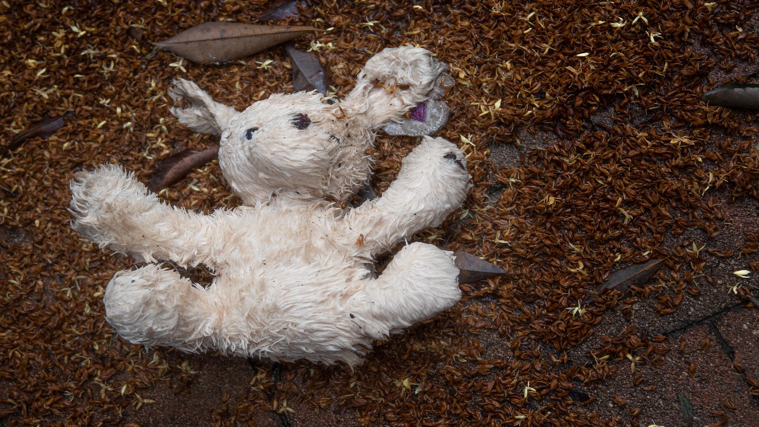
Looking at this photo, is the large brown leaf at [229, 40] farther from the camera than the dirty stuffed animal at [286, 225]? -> yes
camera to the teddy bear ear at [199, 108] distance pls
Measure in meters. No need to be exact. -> around 0.44 meters
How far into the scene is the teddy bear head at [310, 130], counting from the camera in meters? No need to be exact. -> around 0.37 meters
